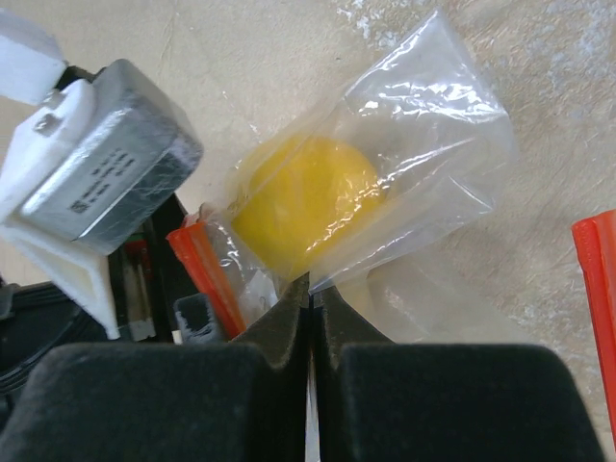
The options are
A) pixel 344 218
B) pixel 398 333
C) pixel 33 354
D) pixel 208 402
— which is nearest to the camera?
pixel 208 402

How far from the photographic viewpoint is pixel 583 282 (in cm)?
18.2

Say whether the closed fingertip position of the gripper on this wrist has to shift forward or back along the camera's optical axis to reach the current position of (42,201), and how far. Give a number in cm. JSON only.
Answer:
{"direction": "back", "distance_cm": 5.5}

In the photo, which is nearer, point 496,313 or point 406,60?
point 406,60

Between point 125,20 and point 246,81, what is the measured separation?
0.097 meters

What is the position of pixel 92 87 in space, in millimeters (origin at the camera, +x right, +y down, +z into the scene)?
(-57, -38, 96)

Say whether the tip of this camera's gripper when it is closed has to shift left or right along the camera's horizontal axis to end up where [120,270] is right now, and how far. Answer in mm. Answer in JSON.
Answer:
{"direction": "left", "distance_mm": 69}

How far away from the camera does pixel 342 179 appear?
7.06 inches

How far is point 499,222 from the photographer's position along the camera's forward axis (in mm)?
189

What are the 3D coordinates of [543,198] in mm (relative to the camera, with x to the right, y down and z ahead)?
(108, -18, 177)

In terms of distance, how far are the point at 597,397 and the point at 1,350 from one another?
270 millimetres

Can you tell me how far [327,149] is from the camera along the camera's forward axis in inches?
7.26

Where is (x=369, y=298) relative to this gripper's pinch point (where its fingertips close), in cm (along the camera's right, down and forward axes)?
(3.4, 2.2, 7.6)

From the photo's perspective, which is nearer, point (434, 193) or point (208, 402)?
point (208, 402)

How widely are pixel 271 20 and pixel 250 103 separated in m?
0.046

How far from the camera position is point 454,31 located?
17.0 centimetres

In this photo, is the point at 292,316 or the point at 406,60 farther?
the point at 406,60

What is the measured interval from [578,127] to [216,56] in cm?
19.3

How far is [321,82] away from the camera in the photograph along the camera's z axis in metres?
0.202

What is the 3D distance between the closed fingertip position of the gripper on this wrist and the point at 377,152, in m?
0.084

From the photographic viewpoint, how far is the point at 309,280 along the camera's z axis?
0.130m

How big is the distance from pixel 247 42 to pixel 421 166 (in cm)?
11.9

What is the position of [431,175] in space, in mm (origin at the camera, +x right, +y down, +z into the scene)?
(60, -31, 193)

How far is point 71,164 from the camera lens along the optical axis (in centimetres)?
9.1

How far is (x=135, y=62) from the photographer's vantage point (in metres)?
0.247

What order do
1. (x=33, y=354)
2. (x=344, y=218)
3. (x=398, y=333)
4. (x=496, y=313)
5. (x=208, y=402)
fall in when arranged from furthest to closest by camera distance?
(x=398, y=333) > (x=496, y=313) > (x=344, y=218) > (x=33, y=354) > (x=208, y=402)

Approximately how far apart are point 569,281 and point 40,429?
0.214m
